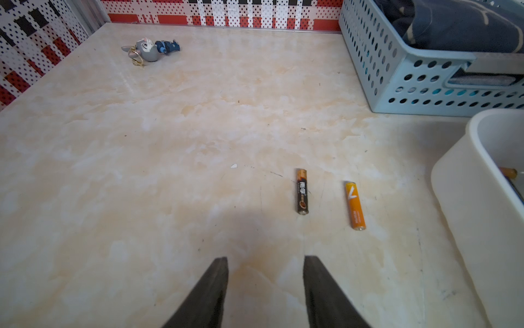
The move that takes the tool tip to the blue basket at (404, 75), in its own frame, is 16 centimetres to the right, 8 centimetres up and 16 centimetres forward.
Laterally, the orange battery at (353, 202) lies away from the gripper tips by 9 centimetres to the right.
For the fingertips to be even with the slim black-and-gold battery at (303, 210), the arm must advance 7 centimetres.
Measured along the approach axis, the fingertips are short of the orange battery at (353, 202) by 8 centimetres.
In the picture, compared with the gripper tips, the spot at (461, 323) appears lower.
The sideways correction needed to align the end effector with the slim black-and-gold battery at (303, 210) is 4 centimetres to the right.
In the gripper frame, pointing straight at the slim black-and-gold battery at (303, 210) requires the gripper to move down.
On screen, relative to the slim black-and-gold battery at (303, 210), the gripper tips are lower.
